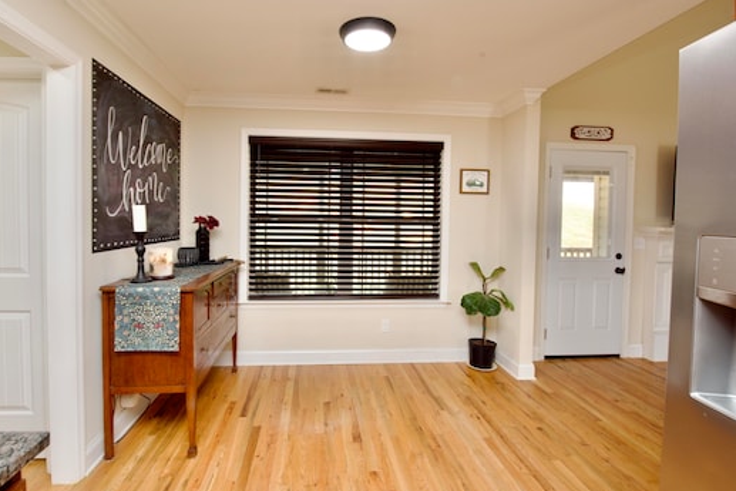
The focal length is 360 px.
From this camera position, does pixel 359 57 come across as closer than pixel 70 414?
No

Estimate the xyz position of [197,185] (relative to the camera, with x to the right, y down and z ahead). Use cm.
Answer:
(-155, -54, 306)

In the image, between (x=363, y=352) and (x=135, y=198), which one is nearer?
(x=135, y=198)

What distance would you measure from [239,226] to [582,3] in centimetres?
280

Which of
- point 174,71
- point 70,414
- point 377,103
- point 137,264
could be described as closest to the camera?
point 70,414

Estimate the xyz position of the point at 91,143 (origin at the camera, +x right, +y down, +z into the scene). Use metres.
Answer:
(-1.44, -0.54, 1.71)

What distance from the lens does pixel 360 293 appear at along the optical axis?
135 inches

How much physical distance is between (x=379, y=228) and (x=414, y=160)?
2.41 ft

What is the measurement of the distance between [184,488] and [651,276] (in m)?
4.29

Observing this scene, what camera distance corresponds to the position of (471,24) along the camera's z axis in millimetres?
1965

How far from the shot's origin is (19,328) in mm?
1792

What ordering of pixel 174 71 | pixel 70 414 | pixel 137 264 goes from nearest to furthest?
1. pixel 70 414
2. pixel 137 264
3. pixel 174 71

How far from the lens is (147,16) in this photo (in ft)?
5.84

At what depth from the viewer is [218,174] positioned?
121 inches

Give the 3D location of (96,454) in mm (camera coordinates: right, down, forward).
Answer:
(-1475, 1125, 1875)

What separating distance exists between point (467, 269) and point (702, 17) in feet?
7.88

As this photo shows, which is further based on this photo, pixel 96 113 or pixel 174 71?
pixel 174 71

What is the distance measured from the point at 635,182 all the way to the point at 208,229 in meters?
4.08

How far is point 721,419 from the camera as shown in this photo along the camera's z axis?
1012mm

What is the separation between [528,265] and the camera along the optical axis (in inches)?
125

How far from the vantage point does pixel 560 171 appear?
356cm

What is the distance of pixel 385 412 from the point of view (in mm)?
2595

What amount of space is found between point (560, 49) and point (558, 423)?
243cm
